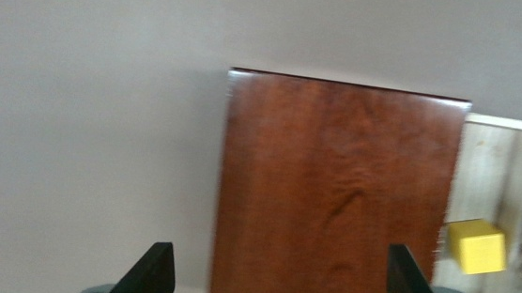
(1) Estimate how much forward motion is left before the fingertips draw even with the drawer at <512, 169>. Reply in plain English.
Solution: Ignoring sideways offset, the drawer at <512, 169> is ahead of the fingertips along the tool axis by 31.2 cm.
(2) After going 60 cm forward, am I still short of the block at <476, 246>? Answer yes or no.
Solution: no
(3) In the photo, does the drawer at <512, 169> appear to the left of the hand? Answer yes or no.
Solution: no
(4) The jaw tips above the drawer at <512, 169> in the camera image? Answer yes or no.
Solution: No.
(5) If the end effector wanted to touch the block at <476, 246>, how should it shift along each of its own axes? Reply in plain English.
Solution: In gripper coordinates, the offset from the fingertips to the block at <476, 246> is 22.6 cm to the right, 11.3 cm down and 27.8 cm forward.
